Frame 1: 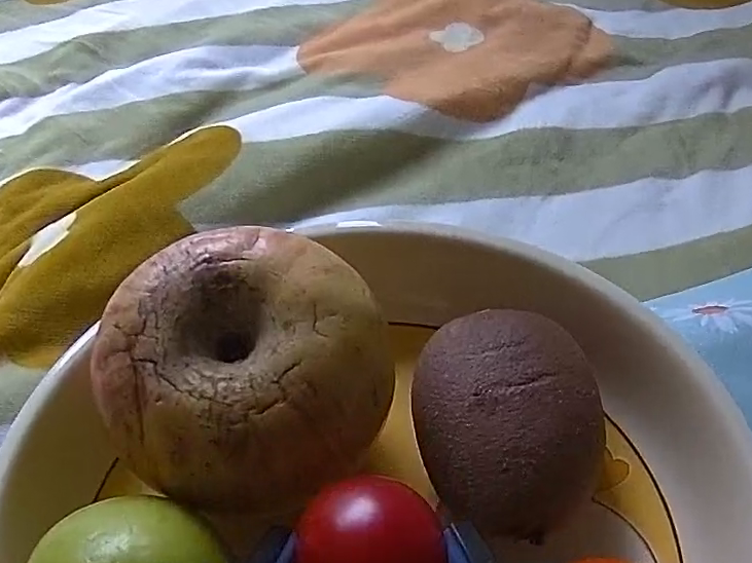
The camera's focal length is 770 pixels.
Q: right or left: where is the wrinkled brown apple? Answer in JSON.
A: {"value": "left"}
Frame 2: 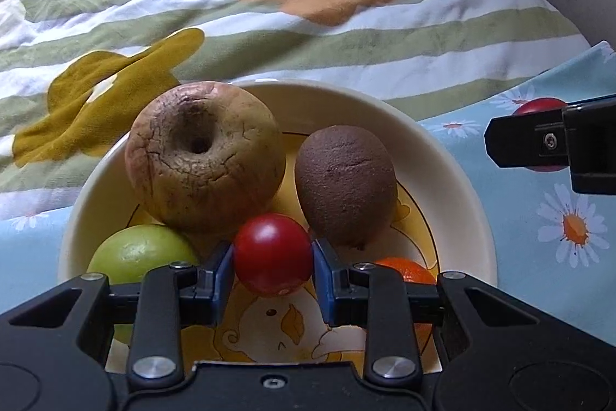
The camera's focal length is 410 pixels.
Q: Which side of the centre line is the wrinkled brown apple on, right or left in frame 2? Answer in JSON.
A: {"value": "left"}
